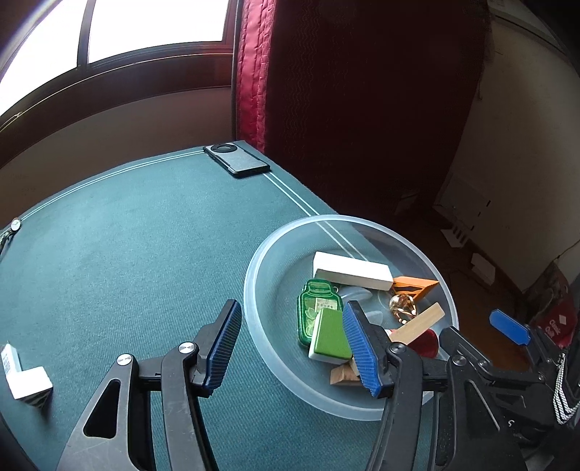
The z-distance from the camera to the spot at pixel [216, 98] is 51.7 cm.
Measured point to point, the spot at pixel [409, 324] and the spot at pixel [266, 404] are 12.4 cm apart.
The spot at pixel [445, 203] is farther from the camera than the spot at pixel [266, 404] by 146.9 cm.
